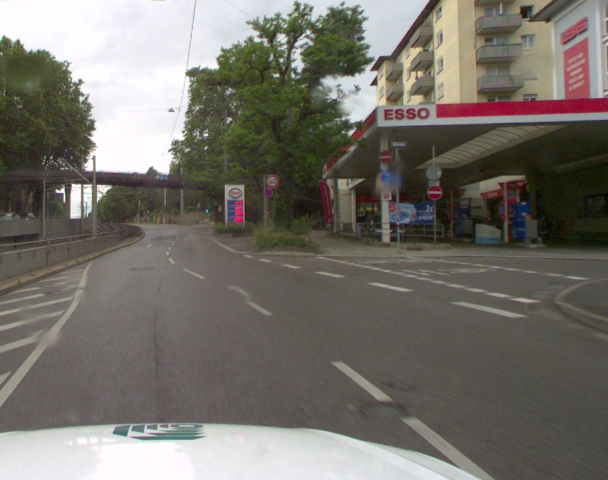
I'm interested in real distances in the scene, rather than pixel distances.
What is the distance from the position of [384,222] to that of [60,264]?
15.5 m

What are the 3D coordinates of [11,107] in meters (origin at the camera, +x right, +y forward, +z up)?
(-35.57, 60.31, 16.08)

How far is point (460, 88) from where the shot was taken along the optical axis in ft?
188

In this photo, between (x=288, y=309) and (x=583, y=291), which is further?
(x=583, y=291)

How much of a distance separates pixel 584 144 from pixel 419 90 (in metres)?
32.2

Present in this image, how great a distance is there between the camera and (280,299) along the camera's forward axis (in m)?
10.5

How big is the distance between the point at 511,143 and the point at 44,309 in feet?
105

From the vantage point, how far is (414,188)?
2211 inches

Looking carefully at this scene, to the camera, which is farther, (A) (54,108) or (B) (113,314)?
(A) (54,108)

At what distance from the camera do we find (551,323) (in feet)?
27.8

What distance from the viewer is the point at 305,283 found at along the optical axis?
13145mm

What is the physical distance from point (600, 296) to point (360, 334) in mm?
4698

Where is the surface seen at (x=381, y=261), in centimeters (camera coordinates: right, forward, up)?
(225, 1949, -65)

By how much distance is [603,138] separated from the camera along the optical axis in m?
33.8

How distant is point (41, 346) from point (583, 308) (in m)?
7.11

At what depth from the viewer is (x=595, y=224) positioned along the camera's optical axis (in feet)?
131

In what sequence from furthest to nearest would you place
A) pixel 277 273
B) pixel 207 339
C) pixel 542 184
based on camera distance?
1. pixel 542 184
2. pixel 277 273
3. pixel 207 339

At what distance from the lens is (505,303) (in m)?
10.1

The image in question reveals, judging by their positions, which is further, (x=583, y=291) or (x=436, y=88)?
(x=436, y=88)

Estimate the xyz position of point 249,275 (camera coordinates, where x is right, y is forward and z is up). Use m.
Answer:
(-1.59, 15.33, -0.96)

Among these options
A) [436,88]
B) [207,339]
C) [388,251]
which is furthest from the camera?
[436,88]

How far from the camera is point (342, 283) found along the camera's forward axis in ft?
42.8

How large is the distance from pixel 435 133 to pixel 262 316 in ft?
76.7
